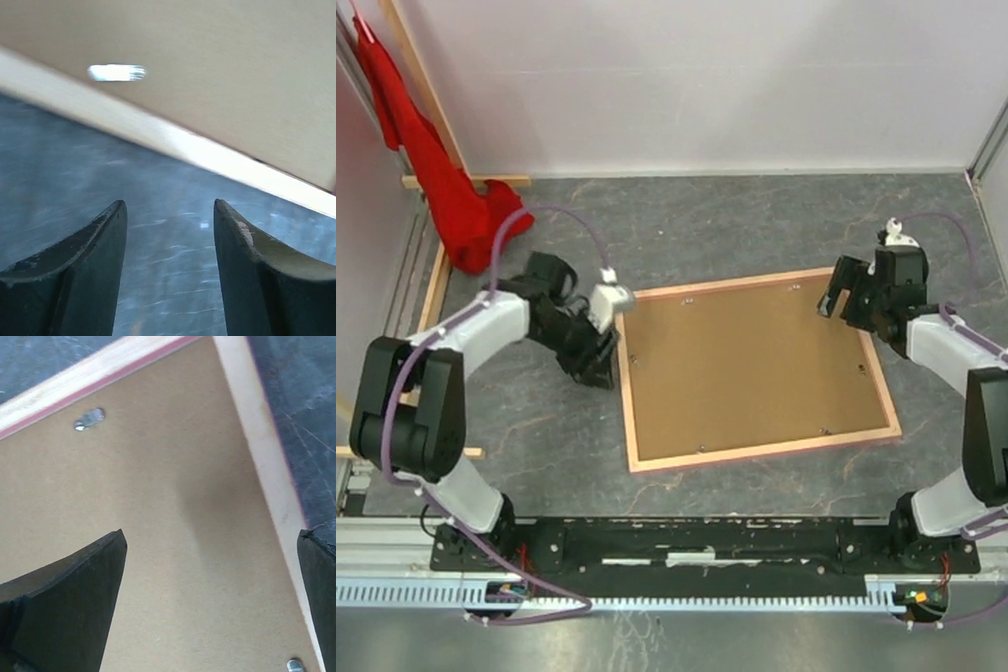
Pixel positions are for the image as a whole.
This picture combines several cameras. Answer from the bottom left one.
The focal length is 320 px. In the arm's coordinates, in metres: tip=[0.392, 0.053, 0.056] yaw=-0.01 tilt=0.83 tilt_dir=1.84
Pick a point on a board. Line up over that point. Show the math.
Board: pixel (147, 487)
Spot straight below the gripper: (232, 522)
Gap right in the image: about -0.055 m
Gap up in the image: about 0.020 m
Image right, in the arm's axes = (cos(yaw), sin(yaw)) = (cos(-0.01), sin(-0.01)) = (1.000, -0.010)
Image up, in the arm's axes = (-sin(yaw), cos(yaw)) = (0.010, 1.000)
Move = gap right * image right + gap up * image up = -0.055 * (1.000, -0.010) + 0.020 * (0.010, 1.000) = (-0.055, 0.021) m
Goal = tip + move = (0.392, 0.053) + (-0.055, 0.021) = (0.337, 0.074) m
Distance to move = sqrt((-0.055)^2 + 0.021^2) = 0.059 m
Already lined up (within 0.02 m)? 0.059 >= 0.02, so no
